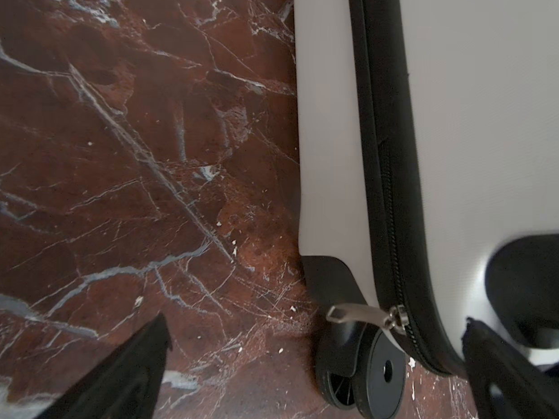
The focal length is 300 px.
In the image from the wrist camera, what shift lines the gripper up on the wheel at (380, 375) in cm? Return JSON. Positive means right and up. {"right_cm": 4.5, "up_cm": -11.7}
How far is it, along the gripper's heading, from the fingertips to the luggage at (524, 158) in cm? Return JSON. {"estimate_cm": 3.4}
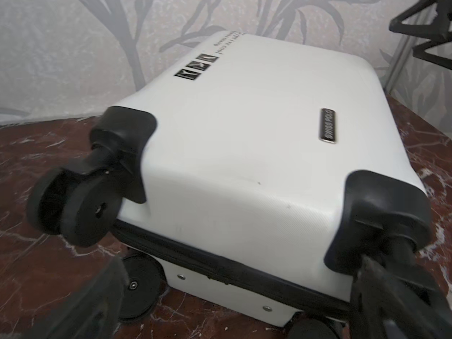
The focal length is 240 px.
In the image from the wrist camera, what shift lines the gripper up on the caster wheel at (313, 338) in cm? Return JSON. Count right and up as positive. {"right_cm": 7.6, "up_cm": -19.7}
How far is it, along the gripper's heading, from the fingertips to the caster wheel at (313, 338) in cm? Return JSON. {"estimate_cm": 7.5}
